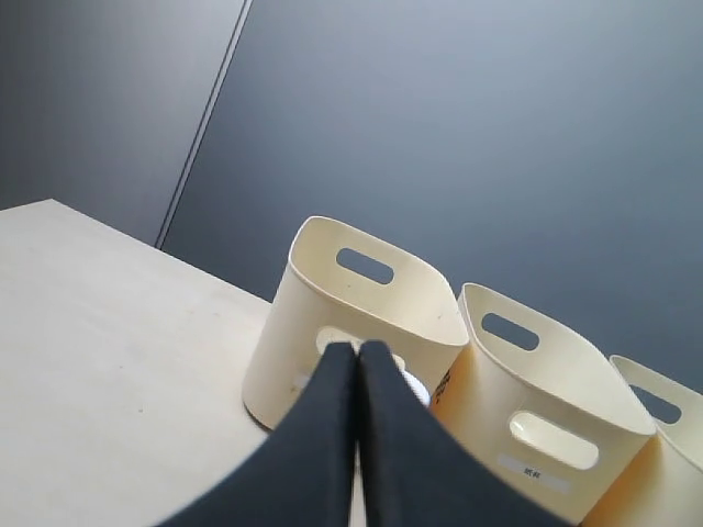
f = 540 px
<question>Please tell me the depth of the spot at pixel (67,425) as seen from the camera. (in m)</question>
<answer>About 0.407 m from the camera.</answer>
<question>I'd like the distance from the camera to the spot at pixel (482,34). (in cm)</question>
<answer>Roughly 94.4 cm.</answer>
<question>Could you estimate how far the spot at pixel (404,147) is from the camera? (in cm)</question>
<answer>101.6 cm from the camera.</answer>
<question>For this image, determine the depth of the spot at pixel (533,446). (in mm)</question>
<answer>477 mm, roughly.</answer>
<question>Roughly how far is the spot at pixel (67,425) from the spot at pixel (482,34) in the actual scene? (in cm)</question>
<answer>Just about 85.2 cm.</answer>
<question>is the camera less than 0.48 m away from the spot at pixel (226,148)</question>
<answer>no</answer>
